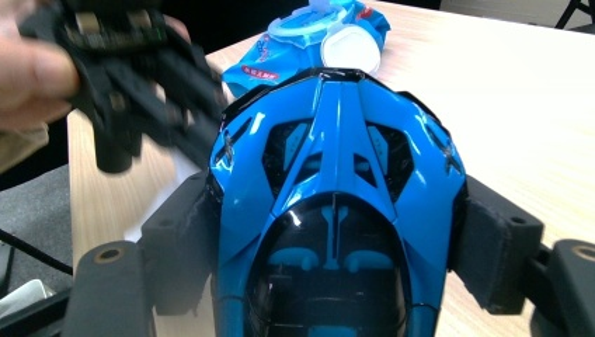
Depth-wise, the glossy blue toy car at (336, 176) or the spot at (344, 56): which comes first?

the glossy blue toy car at (336, 176)

Depth-wise, the spot at (442, 253) or the spot at (556, 208): which comes first?

the spot at (442, 253)

Depth-wise, the spot at (371, 288) or the spot at (536, 162): which comes first?

the spot at (371, 288)

Depth-wise, the spot at (406, 121) or the spot at (174, 120): which comes first?

the spot at (406, 121)

Judging from the image, how far is the glossy blue toy car at (336, 176) from the spot at (556, 208)?

22.1 cm

